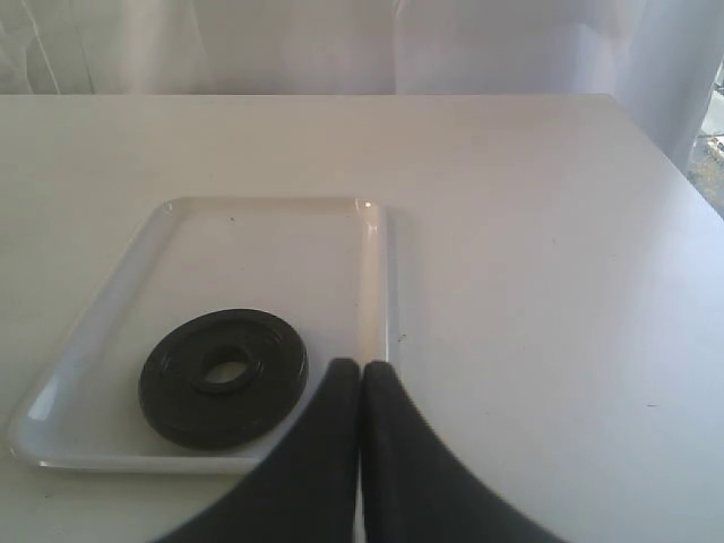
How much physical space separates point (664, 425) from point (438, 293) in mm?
154

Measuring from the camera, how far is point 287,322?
1.217 ft

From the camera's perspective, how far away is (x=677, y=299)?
379 millimetres

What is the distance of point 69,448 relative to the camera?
30.0cm

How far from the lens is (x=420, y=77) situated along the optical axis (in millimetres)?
691

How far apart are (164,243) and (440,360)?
0.244 metres

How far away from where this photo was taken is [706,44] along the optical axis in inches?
23.75

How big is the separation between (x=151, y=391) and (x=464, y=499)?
0.932 feet

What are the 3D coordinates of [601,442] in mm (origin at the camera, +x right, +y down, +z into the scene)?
(125, 102, 293)

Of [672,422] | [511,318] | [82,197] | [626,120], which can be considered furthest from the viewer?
[626,120]

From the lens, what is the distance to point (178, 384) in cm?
31.8

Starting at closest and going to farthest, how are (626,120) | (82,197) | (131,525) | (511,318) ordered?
(131,525) < (511,318) < (82,197) < (626,120)

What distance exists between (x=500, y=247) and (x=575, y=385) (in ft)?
0.446

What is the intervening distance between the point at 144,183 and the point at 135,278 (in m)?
0.150

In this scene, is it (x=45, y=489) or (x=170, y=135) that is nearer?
(x=45, y=489)

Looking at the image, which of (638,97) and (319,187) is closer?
(319,187)

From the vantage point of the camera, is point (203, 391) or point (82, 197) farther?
point (82, 197)

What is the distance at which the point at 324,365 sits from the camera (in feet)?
1.117

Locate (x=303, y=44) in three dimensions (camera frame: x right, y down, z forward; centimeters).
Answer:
(-6.9, -24.4, 67.4)

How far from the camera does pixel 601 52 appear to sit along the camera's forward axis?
0.653m

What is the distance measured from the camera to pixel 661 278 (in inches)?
15.57

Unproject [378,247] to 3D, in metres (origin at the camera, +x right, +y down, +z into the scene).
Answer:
(0.014, 0.000, 0.435)

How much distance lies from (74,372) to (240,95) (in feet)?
1.525
